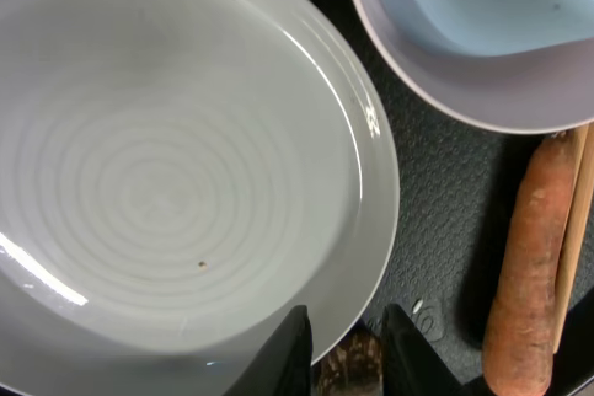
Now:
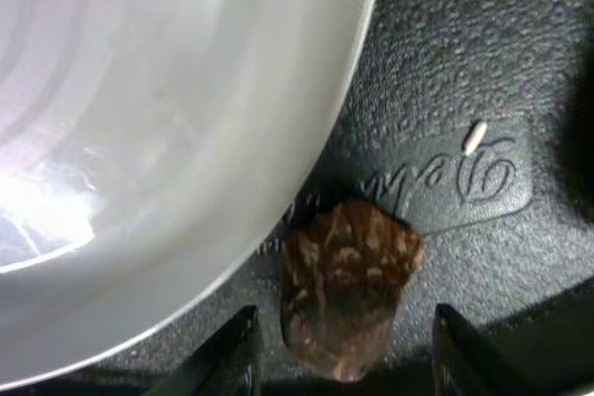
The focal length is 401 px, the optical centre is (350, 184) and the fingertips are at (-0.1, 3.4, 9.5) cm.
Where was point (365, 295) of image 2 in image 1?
[366, 377]
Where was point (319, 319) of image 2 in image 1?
[344, 387]
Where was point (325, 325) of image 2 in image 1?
[347, 391]
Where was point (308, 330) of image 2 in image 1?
[337, 394]
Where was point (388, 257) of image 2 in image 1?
[376, 359]
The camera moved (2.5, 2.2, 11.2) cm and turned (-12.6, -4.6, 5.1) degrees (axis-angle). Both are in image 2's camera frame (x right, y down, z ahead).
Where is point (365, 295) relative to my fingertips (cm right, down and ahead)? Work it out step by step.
Match in image 1: (366, 377)
Lens distortion: small
With the camera's turn undone = (366, 377) rotated by (12.6, 4.6, -5.1) degrees = (408, 275)
Disparity in x = 408 - 365 = 43 px
Pixels from centre = 408 - 350 = 58 px
Depth = (focal length * move right - pixels from centre * move ahead) / disparity = (401 * 2.5 - 58 * 11.2) / 43 = (1002.5 - 649.6) / 43 = 352.9 / 43 = 8.2 cm
Right of the camera = (x - centre x) * depth / focal length = (365 - 350) * 8.2 / 401 = 0.3 cm
Down from the camera = (y - centre y) * depth / focal length = (295 - 184) * 8.2 / 401 = 2.3 cm
Offset = (right, down, depth) - fingertips = (0.3, 2.3, 8.2) - (-0.1, 3.4, 9.5) = (0.4, -1.1, -1.3) cm
If I closed now, would that point be between the fingertips? maybe
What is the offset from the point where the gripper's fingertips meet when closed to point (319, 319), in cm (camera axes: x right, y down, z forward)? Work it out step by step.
Match in image 1: (344, 387)
Lens distortion: small
With the camera's turn undone = (344, 387) rotated by (12.6, 4.6, -5.1) degrees = (388, 285)
Disparity in x = 388 - 319 = 69 px
Pixels from centre = 388 - 350 = 38 px
Depth = (focal length * move right - pixels from centre * move ahead) / disparity = (401 * 2.5 - 38 * 11.2) / 69 = (1002.5 - 425.6) / 69 = 576.9 / 69 = 8.4 cm
Right of the camera = (x - centre x) * depth / focal length = (319 - 350) * 8.4 / 401 = -0.6 cm
Down from the camera = (y - centre y) * depth / focal length = (319 - 184) * 8.4 / 401 = 2.8 cm
Offset = (right, down, depth) - fingertips = (-0.6, 2.8, 8.4) - (-0.1, 3.4, 9.5) = (-0.5, -0.6, -1.1) cm
If I closed now, would that point be between the fingertips? maybe
